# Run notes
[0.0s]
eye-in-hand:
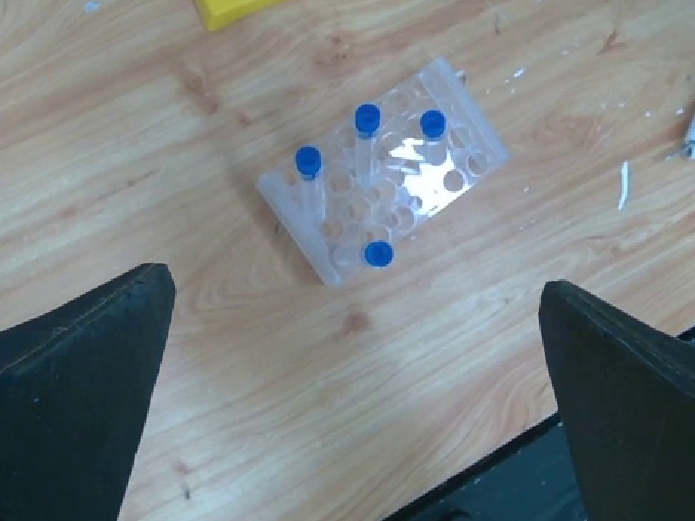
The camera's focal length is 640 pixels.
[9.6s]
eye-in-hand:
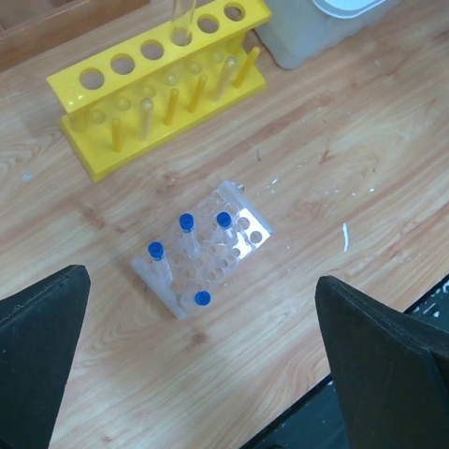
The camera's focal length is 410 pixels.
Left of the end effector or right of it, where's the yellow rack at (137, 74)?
left

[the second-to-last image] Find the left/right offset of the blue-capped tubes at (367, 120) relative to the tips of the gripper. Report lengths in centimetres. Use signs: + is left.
-0.4

